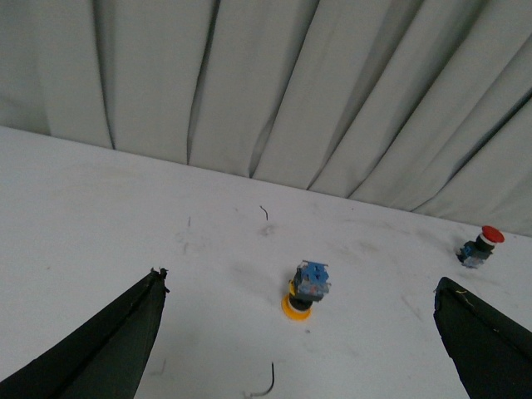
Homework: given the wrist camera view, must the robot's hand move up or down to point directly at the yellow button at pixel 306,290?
Down.
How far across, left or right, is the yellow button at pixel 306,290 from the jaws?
Right by 3.5 cm.
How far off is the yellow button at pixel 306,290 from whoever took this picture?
36.8 cm.
